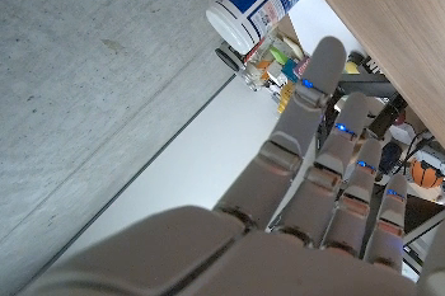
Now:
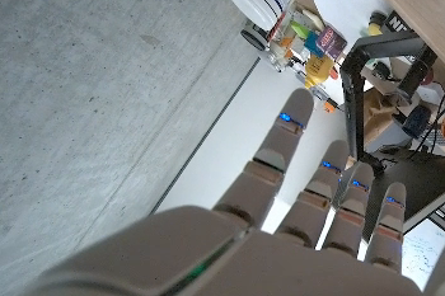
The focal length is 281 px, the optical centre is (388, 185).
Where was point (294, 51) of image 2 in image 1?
[271, 74]
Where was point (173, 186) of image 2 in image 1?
[118, 197]
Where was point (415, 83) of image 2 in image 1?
[387, 122]
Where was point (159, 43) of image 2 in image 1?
[123, 49]
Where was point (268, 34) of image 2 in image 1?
[244, 57]
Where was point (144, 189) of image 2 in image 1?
[82, 198]
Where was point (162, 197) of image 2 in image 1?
[103, 208]
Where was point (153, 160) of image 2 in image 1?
[98, 167]
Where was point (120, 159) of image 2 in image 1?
[57, 164]
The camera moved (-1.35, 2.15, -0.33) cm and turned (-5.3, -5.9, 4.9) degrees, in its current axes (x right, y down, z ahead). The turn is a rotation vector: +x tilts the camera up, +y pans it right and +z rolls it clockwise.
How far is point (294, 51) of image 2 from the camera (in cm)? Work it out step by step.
In image 1: (271, 74)
Lens distortion: small, but non-square pixels can throw off triangulation
Estimated depth ≈ 117.2 cm
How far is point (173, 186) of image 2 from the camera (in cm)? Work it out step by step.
In image 1: (118, 197)
Lens distortion: small
Corrected for the turn = (118, 197) rotated by (5.3, 5.9, -4.9) degrees = (170, 191)
Parallax in y = 191 − 186 = 5 px, too small to triangulate
Estimated depth ≈ 191.6 cm
